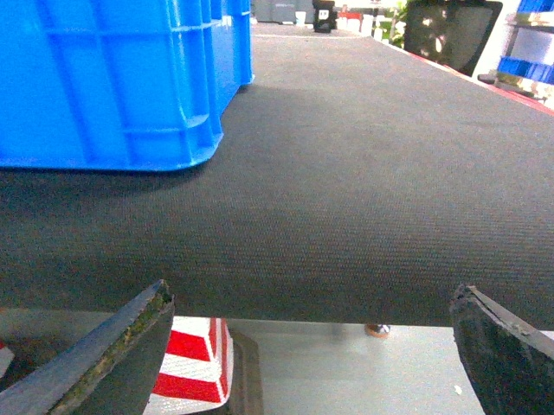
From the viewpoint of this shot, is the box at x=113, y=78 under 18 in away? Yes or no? Yes.
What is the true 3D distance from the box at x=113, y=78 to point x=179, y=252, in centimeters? 10.1 cm.
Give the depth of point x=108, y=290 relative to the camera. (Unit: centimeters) 18.2 cm.
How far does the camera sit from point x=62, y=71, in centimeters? 18.2 cm.
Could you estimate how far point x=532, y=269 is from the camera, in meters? 0.185 m.
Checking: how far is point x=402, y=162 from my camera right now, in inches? 10.3 in.
